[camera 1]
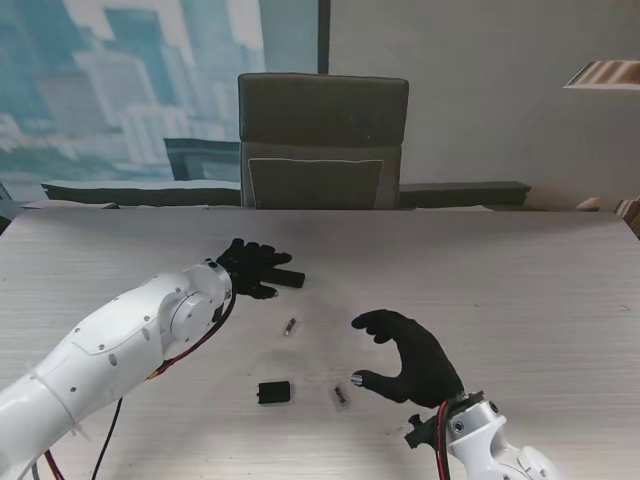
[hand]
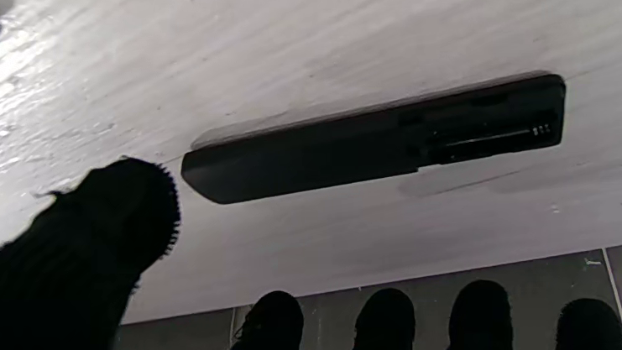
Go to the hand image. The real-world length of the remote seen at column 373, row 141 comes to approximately 0.146 m.
